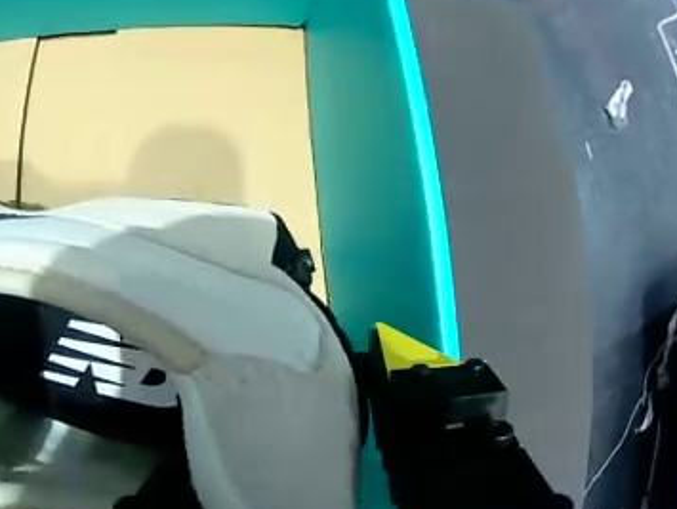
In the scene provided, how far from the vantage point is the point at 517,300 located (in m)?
0.33

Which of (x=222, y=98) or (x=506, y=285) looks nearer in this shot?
(x=222, y=98)

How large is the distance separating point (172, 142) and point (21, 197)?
116mm

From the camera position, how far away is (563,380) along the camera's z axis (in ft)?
1.11

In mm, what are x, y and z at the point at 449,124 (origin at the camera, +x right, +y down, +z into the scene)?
(92, -105, 312)

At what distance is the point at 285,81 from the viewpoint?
26.7cm

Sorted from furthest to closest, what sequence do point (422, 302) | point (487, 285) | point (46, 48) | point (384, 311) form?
point (487, 285), point (46, 48), point (384, 311), point (422, 302)

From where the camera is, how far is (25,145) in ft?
0.68

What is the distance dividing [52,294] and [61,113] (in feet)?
0.72

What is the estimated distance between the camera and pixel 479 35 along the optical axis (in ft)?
1.09

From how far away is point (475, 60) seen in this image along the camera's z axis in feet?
1.08

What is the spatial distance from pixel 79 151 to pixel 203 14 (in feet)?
0.42

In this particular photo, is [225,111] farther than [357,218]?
Yes

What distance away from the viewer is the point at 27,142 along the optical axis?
0.21m

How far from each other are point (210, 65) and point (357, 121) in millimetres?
131

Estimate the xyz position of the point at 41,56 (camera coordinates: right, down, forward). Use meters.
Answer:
(-0.220, -0.132, 0.209)

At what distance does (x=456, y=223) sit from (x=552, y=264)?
11.6 centimetres

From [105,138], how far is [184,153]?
0.06 meters

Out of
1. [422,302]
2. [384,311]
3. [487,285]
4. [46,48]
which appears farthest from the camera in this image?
[487,285]

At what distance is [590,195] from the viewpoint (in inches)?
14.39

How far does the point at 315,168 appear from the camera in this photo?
268 millimetres

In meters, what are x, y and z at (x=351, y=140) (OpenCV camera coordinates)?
(0.007, -0.059, 0.203)

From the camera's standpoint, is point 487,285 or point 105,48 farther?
point 487,285
